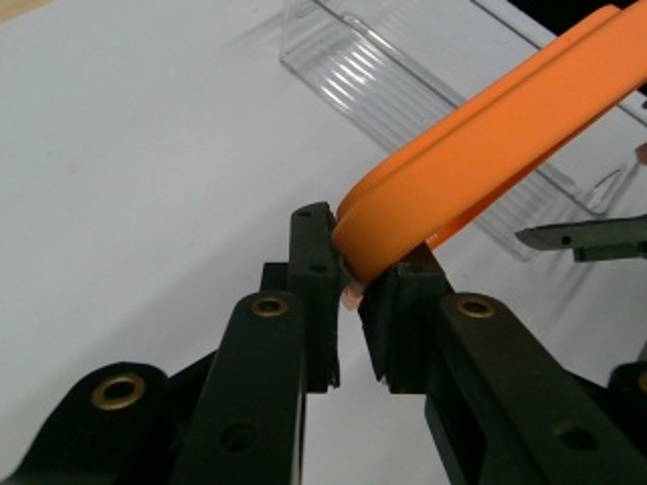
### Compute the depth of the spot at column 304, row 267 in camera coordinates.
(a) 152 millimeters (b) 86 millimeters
(b) 86 millimeters

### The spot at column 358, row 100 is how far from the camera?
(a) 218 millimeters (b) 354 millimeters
(b) 354 millimeters

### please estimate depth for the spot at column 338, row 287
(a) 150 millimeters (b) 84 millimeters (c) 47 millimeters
(b) 84 millimeters

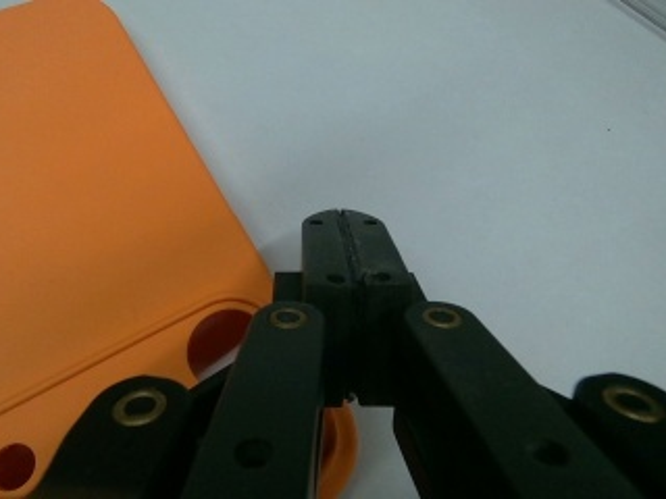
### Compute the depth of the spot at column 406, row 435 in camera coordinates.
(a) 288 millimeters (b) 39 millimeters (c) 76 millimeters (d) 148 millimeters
(c) 76 millimeters

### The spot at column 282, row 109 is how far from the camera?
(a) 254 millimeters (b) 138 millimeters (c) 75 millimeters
(b) 138 millimeters

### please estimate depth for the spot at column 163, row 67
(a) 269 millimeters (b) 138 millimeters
(b) 138 millimeters

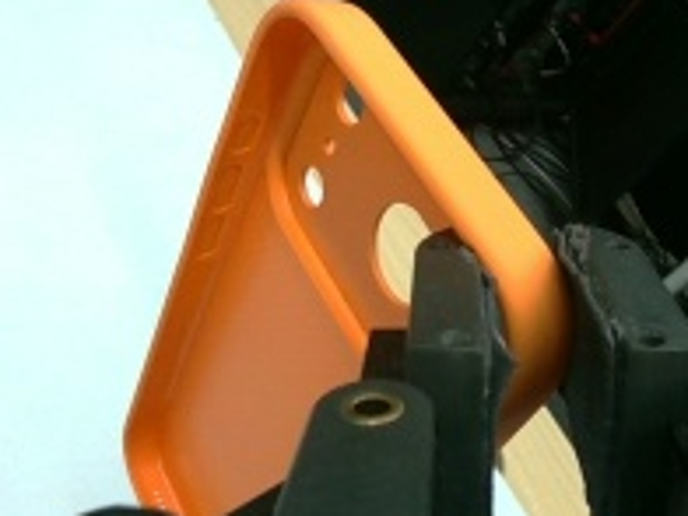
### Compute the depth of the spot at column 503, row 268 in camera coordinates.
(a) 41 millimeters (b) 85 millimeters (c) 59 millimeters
(b) 85 millimeters

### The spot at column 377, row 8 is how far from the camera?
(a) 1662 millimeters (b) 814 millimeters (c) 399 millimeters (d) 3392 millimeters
(a) 1662 millimeters

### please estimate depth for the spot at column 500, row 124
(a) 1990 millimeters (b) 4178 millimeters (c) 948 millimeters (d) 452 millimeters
(a) 1990 millimeters

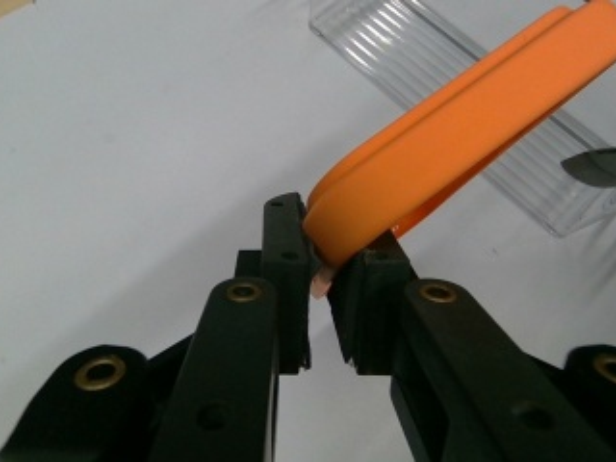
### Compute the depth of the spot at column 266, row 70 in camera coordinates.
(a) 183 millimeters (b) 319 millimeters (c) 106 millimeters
(b) 319 millimeters

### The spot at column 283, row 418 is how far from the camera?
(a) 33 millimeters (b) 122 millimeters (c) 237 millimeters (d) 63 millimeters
(c) 237 millimeters

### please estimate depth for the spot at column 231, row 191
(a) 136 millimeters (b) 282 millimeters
(b) 282 millimeters

